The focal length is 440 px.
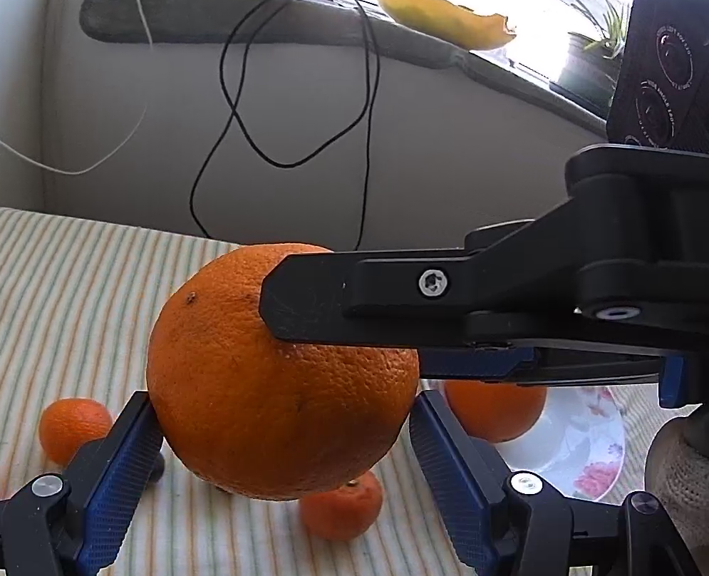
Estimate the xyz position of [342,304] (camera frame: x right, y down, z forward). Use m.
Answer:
(-0.002, 0.003, 0.080)

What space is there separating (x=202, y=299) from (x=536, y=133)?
0.56m

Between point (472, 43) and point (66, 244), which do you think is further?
point (472, 43)

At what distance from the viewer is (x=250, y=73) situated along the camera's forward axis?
16.35 inches

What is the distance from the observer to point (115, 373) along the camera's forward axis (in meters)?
0.21

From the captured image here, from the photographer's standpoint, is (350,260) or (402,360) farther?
(402,360)

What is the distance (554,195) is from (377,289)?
62.1cm

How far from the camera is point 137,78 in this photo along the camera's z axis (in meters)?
0.39

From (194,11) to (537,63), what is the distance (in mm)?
1191

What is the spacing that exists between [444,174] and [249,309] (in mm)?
498

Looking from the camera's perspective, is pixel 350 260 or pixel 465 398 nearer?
pixel 350 260

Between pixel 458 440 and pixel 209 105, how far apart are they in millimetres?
445

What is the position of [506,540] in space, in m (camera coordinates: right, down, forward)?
(0.029, 0.045, 0.067)

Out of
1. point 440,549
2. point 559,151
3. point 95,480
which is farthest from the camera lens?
point 559,151

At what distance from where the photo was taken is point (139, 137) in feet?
1.41

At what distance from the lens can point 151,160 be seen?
450 mm

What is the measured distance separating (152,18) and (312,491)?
1.499 ft

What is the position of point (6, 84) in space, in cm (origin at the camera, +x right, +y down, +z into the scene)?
(-32.6, -20.0, 28.6)

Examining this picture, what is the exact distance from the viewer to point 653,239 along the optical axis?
0.05m

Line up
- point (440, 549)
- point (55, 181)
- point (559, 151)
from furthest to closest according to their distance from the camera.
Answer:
point (559, 151) → point (55, 181) → point (440, 549)

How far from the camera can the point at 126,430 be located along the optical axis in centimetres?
8.4

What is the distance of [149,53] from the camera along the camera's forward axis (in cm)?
37.5

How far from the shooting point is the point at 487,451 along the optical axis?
8.9cm
